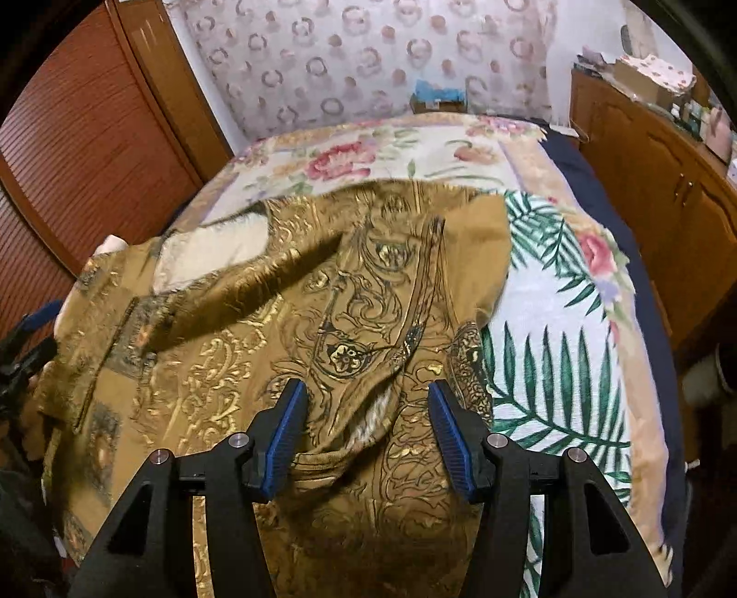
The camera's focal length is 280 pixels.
### From the camera, how far is the floral bedspread near [561, 359]?
Approximately 11 cm

### Is the camera closer to point [373, 237] than to point [595, 426]?
No

### Length of the straight line joining point [157, 201] and the floral bedspread near [561, 359]?
Approximately 126 cm

### Under 7.8 cm from the camera, point [146, 442]?
No

### What's the distance to point [588, 237] from the camera position?
Approximately 48 cm

### Kindly provide the distance between point [146, 442] and point [373, 237].
Approximately 20 cm

### In this picture, how far from the camera is point [396, 257]?
Approximately 15 cm

### How far does the camera sit from point [525, 169]?
Approximately 65 cm

